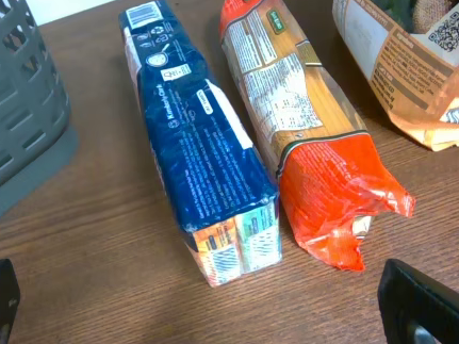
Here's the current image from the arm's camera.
Question: To line up with the orange pasta bag located at (301, 132), should the gripper slide right or left?
Answer: right

Question: camera frame: the location of the orange pasta bag located at (301, 132) relative to the blue packet located at (196, 152), as left/right, up/down, forward/back distances? (in mm) Roughly is fine.
Answer: 68 mm to the right, then 13 mm up, then 22 mm forward

